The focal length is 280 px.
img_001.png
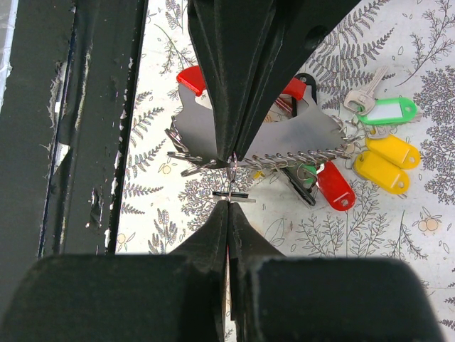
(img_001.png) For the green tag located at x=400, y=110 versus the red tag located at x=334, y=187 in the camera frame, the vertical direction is up.
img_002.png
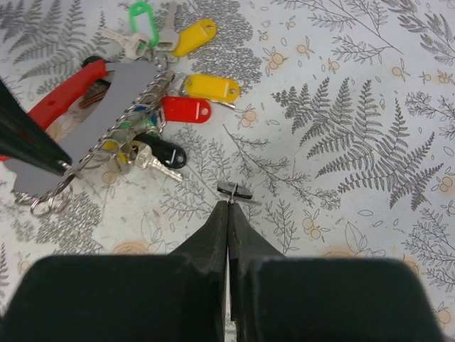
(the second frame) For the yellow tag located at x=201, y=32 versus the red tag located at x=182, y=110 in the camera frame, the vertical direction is up.
